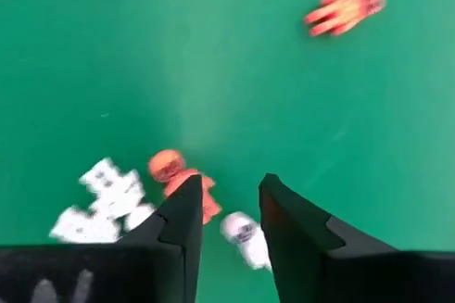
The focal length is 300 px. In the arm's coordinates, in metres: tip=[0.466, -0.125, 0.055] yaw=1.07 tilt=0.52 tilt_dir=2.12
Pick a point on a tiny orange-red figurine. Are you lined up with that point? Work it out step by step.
Tiny orange-red figurine: pixel (172, 170)
Spot straight below the gripper: (208, 182)
Offset right in the picture ≈ -0.018 m
Offset up in the picture ≈ 0.006 m
Picture right, in the arm's axes = (cos(yaw), sin(yaw)) = (cos(1.07), sin(1.07)) = (0.480, 0.877)
Picture up, in the arm's axes = (-sin(yaw), cos(yaw)) = (-0.877, 0.480)
Move = offset right × picture right + offset up × picture up = -0.018 × (0.480, 0.877) + 0.006 × (-0.877, 0.480) = (-0.014, -0.013) m
Target = tip + move = (0.466, -0.125) + (-0.014, -0.013) = (0.452, -0.138) m
Distance to move = √((-0.014)² + (-0.013)²) = 0.019 m
Lined up (within 0.02 m)? 0.019 < 0.02, so yes
